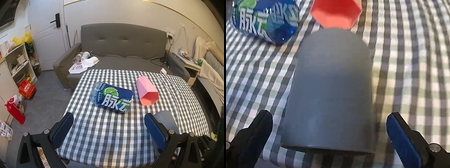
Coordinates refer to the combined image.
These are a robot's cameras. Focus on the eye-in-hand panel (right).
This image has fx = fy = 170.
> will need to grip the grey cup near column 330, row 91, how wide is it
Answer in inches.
about 2.5 in
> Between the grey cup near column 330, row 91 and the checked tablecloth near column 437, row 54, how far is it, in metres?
about 0.160 m
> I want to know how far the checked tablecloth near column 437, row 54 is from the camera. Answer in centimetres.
about 18.1 cm
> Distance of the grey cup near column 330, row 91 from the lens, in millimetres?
about 109 mm
